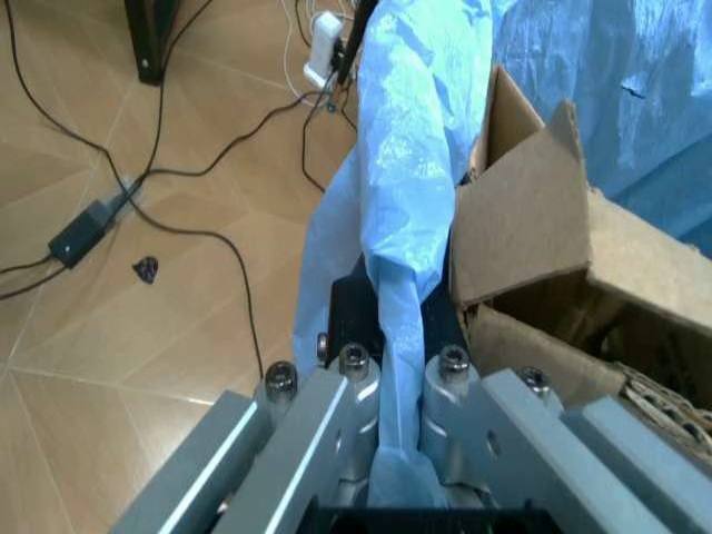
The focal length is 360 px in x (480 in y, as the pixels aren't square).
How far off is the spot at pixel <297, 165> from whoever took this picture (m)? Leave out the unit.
1.092
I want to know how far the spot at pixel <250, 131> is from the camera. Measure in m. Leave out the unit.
1.087
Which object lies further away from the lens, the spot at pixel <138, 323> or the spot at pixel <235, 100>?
spot at pixel <235, 100>
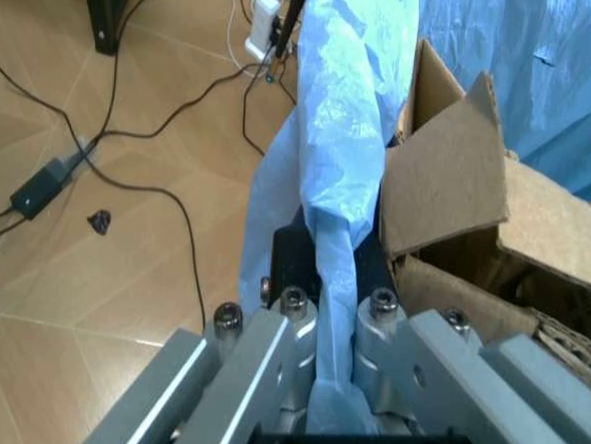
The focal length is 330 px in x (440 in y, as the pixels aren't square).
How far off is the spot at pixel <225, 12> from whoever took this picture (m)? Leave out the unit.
1.283
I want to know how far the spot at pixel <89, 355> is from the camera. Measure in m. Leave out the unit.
0.731
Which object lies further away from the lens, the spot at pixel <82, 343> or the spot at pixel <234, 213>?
spot at pixel <234, 213>
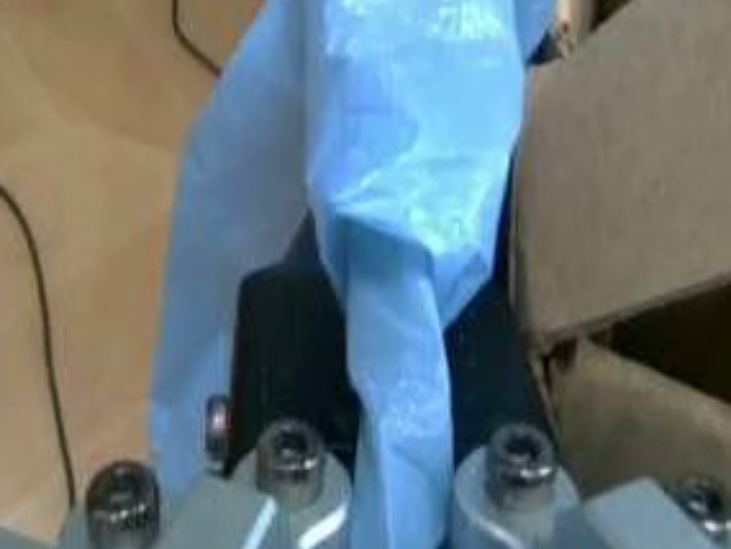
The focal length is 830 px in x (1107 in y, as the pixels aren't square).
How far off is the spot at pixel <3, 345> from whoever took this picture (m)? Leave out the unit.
0.843
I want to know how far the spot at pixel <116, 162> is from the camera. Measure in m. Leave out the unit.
0.968
